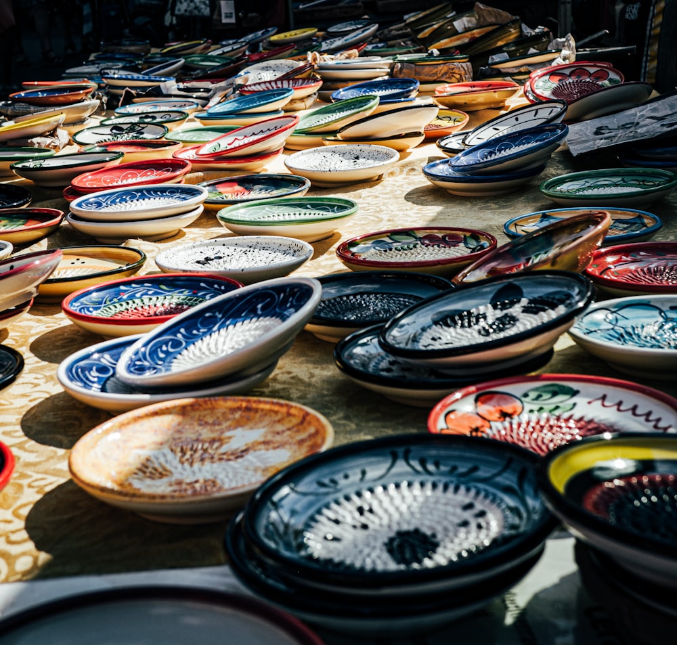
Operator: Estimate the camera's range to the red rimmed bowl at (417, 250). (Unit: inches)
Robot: about 35.3in
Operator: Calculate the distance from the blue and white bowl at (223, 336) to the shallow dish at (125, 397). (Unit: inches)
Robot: about 3.2in
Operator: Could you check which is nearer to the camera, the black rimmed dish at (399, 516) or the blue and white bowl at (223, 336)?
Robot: the black rimmed dish
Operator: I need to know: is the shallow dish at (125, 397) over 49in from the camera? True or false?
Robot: false
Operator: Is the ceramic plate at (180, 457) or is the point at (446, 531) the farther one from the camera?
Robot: the ceramic plate at (180, 457)
